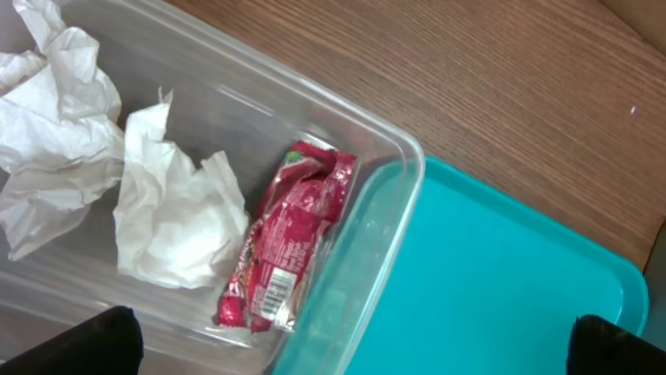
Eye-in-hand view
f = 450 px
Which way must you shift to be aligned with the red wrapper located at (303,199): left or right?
left

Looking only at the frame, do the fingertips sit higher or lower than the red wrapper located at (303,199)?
lower

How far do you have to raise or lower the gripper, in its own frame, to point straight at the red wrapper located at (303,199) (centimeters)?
down by 7.7 centimeters

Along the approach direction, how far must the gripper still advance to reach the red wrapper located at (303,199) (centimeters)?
about 19.3 centimeters

